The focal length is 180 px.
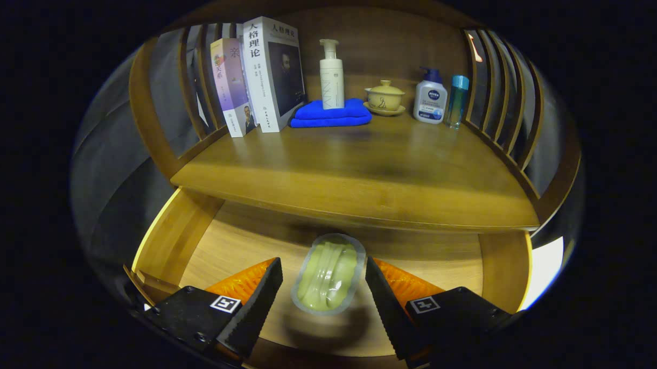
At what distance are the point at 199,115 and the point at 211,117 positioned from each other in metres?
0.03

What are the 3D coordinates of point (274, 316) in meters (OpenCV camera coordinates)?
(-0.066, 0.182, 0.147)

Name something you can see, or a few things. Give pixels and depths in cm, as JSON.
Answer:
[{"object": "slim blue bottle", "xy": [457, 101], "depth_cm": 23.5}, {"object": "wooden drawer", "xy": [189, 233], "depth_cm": 21.0}, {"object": "countertop", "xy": [357, 162], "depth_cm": 19.1}, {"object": "white pump bottle", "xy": [331, 77], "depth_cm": 26.0}, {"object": "folded blue cloth", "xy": [331, 113], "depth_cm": 26.7}, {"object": "saucer", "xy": [387, 113], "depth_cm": 29.8}]

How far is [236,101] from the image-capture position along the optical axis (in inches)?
9.16

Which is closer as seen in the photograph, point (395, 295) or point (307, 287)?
point (395, 295)

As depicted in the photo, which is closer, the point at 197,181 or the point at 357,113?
the point at 197,181

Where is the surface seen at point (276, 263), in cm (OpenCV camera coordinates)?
(-4.2, 7.2, 12.4)

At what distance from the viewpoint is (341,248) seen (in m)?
0.20

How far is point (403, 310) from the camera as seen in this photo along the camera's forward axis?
60mm

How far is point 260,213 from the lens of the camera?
0.910 ft

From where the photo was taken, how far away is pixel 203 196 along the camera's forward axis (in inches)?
9.56

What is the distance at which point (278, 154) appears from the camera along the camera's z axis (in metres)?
0.21

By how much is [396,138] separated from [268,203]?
7.86 inches

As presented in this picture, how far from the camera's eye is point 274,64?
0.675 ft

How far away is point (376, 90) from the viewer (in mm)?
273

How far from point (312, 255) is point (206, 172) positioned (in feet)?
0.63

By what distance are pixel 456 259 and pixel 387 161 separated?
0.20 meters

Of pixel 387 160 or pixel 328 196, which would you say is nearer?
pixel 328 196
